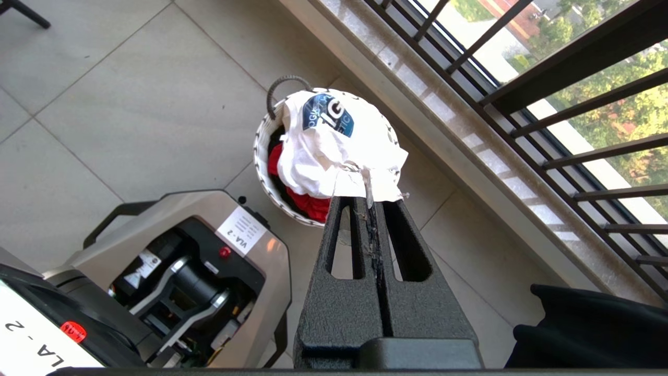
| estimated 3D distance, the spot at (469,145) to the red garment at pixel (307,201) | 0.532 m |
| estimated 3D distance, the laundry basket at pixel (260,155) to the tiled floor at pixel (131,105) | 0.663 m |
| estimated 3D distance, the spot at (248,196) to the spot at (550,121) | 0.962 m |
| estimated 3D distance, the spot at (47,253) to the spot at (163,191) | 0.436 m |
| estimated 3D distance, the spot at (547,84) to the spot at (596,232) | 0.525 m |
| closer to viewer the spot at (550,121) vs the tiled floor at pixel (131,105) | the spot at (550,121) |
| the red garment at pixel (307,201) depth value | 0.873 m |
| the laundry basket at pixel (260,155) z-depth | 0.911 m |
